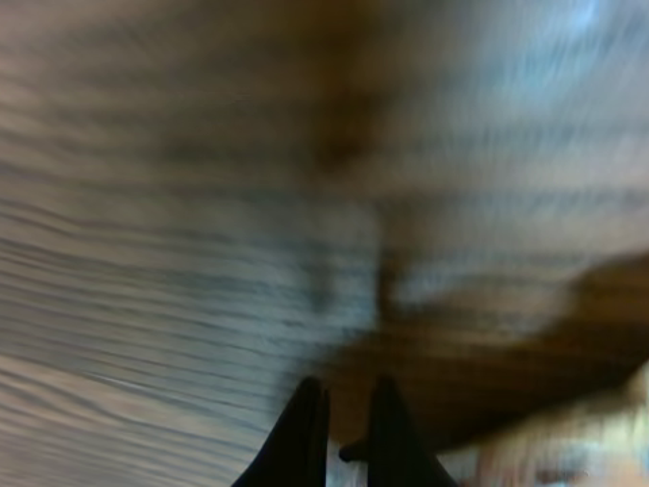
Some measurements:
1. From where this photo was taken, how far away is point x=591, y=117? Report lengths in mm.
83
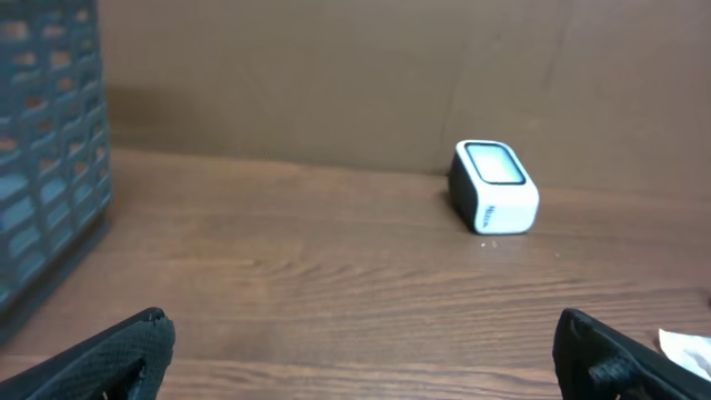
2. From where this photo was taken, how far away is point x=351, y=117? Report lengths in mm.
586
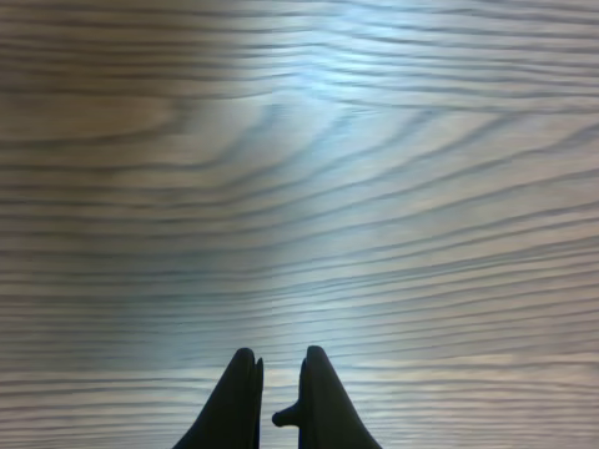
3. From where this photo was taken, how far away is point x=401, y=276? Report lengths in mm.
190
